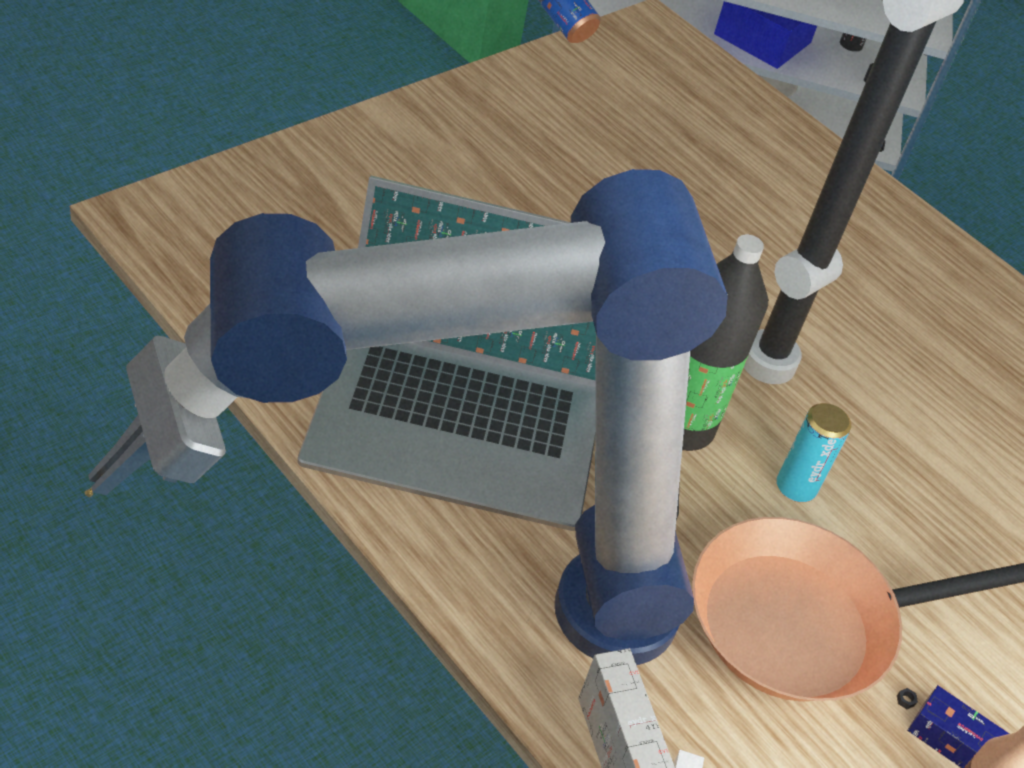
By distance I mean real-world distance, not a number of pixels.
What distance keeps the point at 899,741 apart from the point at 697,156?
98.4cm

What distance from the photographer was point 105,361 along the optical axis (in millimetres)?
2640

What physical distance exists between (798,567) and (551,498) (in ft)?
0.990

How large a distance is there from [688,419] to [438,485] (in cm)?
31.8

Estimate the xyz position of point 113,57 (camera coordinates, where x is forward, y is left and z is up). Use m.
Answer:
(3.266, 0.948, 0.777)

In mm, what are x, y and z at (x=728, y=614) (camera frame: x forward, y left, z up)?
(1556, -245, -261)

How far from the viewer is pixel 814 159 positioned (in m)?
2.162

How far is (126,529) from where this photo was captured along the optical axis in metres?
2.395

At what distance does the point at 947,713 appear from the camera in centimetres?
147.0

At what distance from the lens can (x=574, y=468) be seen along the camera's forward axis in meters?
1.654

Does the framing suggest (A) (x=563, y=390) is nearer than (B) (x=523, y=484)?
No

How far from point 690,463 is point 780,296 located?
0.244 meters

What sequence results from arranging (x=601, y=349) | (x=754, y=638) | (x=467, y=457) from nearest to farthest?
(x=601, y=349)
(x=754, y=638)
(x=467, y=457)

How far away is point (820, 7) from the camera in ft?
9.056

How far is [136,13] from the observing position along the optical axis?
3.396 meters

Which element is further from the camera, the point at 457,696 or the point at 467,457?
the point at 457,696

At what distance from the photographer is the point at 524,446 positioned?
5.458 feet
